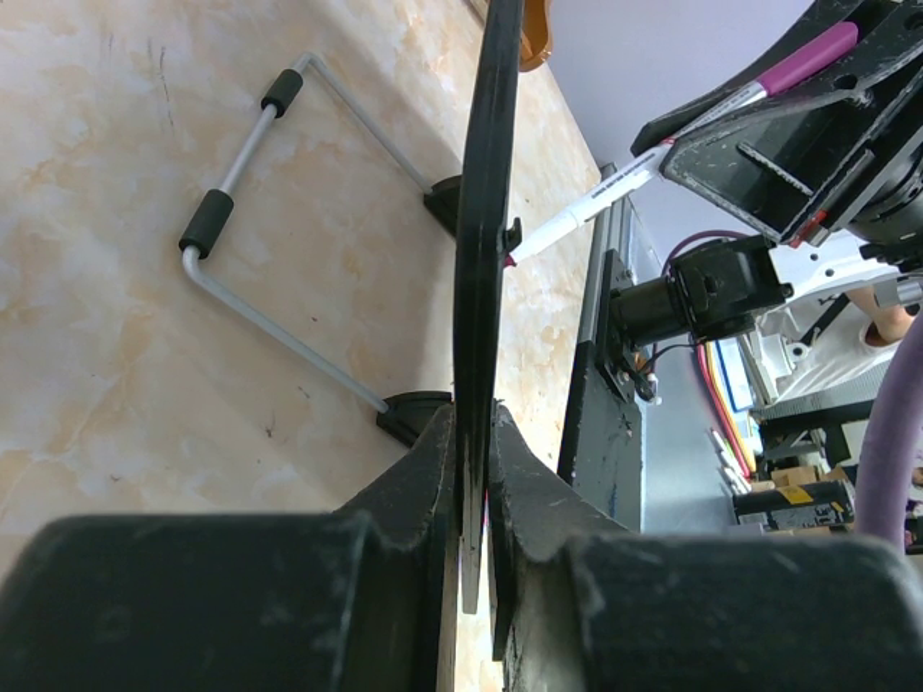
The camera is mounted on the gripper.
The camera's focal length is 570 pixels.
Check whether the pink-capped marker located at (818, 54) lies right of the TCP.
Yes.

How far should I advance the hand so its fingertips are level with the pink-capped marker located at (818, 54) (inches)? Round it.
6 in.

